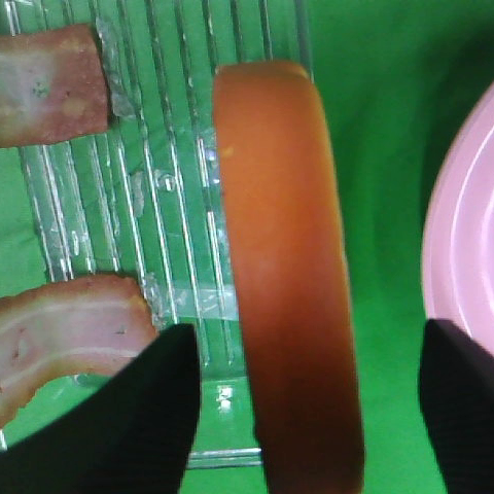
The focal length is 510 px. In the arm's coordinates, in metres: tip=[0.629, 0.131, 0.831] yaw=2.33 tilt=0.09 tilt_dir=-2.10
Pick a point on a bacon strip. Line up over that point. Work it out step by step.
Bacon strip: at (42, 79)
Where the gripper would land: (308, 234)
Offset right in the image: about -0.107 m
Offset up in the image: about 0.060 m
Image right, in the arm's axes = (cos(yaw), sin(yaw)) = (cos(2.33), sin(2.33)) = (-0.688, 0.725)
Image up, in the arm's axes = (-sin(yaw), cos(yaw)) = (-0.725, -0.688)
Move = offset right * image right + offset up * image up = -0.107 * (-0.688, 0.725) + 0.060 * (-0.725, -0.688) = (0.030, -0.119) m
Target = tip + move = (0.629, 0.131) + (0.030, -0.119) = (0.659, 0.012) m
Length of the move = sqrt(0.030^2 + (-0.119)^2) = 0.123 m
Lined up already (within 0.02 m)? 0.123 >= 0.02, so no
